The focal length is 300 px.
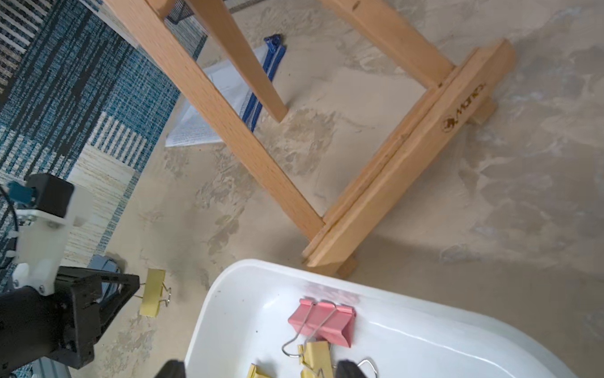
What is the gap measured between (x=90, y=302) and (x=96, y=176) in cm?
46.1

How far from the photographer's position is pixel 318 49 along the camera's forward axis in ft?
1.388

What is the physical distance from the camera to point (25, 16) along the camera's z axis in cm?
47.0

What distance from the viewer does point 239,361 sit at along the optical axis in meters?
0.277

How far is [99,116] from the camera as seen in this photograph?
22.75 inches

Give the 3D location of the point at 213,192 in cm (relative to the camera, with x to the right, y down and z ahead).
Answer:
(-13.2, 0.5, 42.8)

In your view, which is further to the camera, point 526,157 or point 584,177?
point 526,157

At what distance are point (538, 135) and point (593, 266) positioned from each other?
8.8 cm

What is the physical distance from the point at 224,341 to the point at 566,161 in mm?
288

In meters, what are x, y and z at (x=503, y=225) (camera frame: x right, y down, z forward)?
(0.136, 0.025, 0.228)

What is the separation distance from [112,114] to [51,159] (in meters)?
0.143

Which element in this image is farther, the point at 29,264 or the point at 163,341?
the point at 163,341

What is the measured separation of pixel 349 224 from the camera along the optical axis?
22.2 cm

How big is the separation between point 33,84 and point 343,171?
0.572 meters

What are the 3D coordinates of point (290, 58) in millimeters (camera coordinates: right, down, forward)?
(-20, -175, 452)

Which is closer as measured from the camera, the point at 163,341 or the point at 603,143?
the point at 603,143

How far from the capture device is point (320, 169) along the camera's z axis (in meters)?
0.336

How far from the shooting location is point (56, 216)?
22.9cm

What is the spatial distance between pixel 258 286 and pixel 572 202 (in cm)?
23.3

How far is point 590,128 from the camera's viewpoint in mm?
228

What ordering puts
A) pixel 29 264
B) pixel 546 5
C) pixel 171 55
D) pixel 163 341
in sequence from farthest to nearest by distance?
pixel 163 341
pixel 546 5
pixel 29 264
pixel 171 55

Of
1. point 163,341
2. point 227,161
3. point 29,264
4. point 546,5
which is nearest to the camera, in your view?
point 29,264

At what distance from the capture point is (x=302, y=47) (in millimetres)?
446
